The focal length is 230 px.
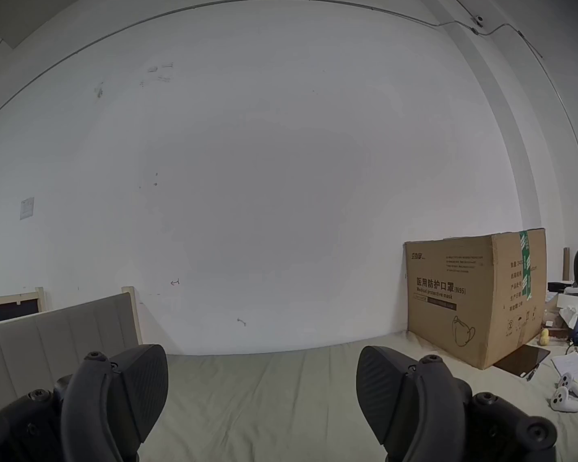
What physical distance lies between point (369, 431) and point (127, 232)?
1402 mm

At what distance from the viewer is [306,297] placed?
3.734 feet

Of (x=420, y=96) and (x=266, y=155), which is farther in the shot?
(x=420, y=96)

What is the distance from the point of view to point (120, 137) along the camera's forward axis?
1.12 metres

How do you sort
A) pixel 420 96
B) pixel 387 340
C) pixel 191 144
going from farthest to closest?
pixel 420 96 > pixel 191 144 > pixel 387 340

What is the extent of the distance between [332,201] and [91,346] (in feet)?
4.31

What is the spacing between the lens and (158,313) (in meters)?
1.05

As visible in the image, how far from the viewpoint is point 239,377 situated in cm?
79.8

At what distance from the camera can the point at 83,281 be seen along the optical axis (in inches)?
39.83

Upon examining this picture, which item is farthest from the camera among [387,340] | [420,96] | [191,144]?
[420,96]

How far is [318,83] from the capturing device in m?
1.27

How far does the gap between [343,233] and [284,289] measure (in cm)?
42.0

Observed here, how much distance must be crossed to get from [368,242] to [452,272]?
0.47 metres

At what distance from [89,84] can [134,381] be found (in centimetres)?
227.9

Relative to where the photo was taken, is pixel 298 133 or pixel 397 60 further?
pixel 397 60

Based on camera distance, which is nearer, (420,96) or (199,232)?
(199,232)

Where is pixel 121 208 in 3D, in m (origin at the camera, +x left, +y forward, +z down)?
(0.954, 1.087, -0.143)

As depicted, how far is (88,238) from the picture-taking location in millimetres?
1044

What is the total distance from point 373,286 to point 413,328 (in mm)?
350

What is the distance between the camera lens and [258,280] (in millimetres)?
1124

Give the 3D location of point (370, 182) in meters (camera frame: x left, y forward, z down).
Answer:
(-0.460, 1.230, -0.274)

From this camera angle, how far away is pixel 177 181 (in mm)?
1134

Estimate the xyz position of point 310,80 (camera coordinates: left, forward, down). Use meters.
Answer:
(-0.161, 1.269, -0.958)
